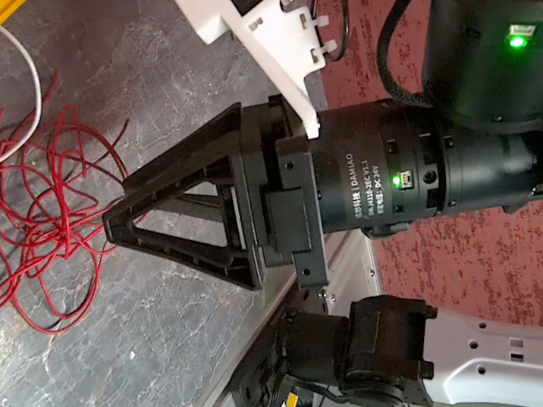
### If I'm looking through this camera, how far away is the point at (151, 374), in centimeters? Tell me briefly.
In camera coordinates, the point at (151, 374) has a depth of 38.0 centimeters.

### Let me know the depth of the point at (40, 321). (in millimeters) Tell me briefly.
Along the camera's viewing axis, the point at (40, 321) is 294 millimeters out.

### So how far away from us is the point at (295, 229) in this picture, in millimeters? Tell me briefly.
Along the camera's viewing axis, the point at (295, 229) is 220 millimeters out.

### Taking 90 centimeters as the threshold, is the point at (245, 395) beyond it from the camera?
no

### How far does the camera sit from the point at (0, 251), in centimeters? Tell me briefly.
Along the camera's viewing axis, the point at (0, 251) is 27.1 centimeters out.

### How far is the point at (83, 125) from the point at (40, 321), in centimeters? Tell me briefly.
As the crow flies, the point at (83, 125) to the point at (40, 321) is 12.0 centimeters.

